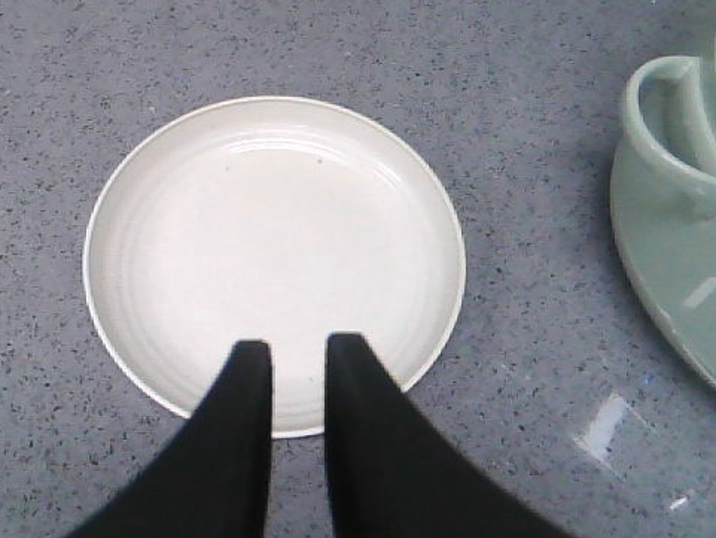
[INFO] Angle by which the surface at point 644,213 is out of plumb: 1°
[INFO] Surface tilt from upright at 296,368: 85°
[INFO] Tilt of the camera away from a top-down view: 28°
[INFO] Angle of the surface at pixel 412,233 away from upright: 66°
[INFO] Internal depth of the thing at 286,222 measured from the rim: 2.0 cm
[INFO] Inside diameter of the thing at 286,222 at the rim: 18.6 cm
